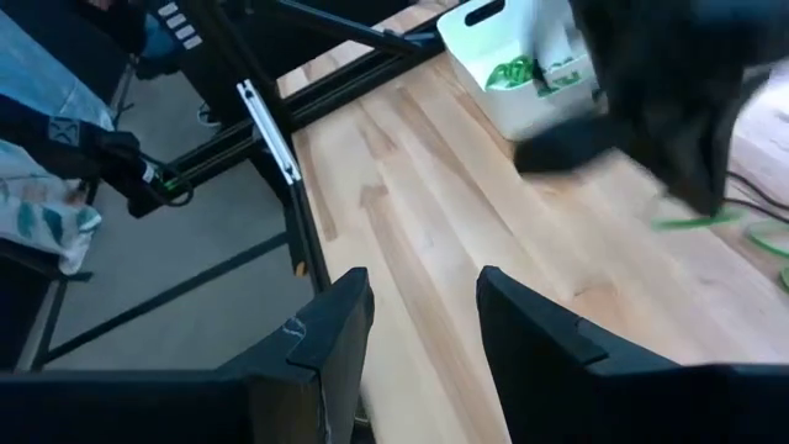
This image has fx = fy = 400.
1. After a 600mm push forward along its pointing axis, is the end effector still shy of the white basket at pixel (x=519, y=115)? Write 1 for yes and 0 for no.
0
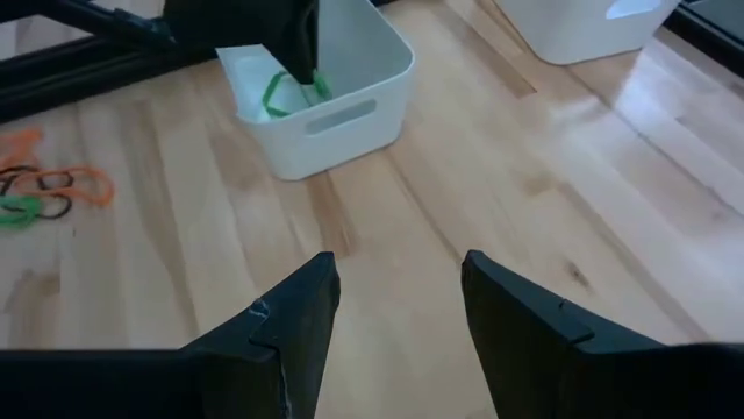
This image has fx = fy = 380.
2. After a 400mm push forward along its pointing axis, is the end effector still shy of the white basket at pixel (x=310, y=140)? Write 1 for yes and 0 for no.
0
